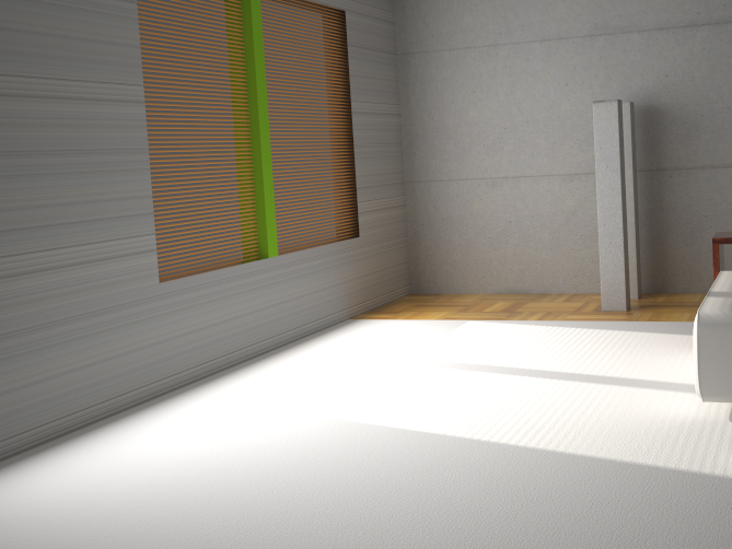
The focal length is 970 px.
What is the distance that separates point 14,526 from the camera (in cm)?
388

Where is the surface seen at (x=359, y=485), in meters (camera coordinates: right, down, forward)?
(-0.02, 0.86, 4.02)

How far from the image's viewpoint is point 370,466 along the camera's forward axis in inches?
167

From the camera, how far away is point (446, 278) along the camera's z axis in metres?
9.25

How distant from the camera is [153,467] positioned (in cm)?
449

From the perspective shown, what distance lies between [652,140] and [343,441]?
192 inches

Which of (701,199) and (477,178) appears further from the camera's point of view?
(477,178)

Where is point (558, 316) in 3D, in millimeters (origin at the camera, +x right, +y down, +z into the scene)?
(1530, 335, 7611)

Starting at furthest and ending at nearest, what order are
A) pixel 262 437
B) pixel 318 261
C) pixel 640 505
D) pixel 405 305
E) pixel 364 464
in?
1. pixel 405 305
2. pixel 318 261
3. pixel 262 437
4. pixel 364 464
5. pixel 640 505

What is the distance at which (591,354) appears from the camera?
6.14 meters

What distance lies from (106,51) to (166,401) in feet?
6.60

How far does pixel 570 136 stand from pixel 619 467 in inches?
200

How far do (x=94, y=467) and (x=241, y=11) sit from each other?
3.57 meters

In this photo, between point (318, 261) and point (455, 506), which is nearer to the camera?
point (455, 506)

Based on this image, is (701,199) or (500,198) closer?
(701,199)

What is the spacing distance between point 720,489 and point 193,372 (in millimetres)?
3515

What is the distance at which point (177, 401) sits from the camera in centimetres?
571

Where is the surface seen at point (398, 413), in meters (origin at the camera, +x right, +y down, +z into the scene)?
(0.17, 0.72, 5.07)

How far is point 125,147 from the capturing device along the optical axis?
5.58 m

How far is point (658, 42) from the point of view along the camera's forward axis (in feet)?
26.7

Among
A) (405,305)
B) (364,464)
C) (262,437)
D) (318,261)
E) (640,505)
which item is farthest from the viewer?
(405,305)

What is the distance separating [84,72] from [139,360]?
1643 millimetres

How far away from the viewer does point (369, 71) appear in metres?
8.58
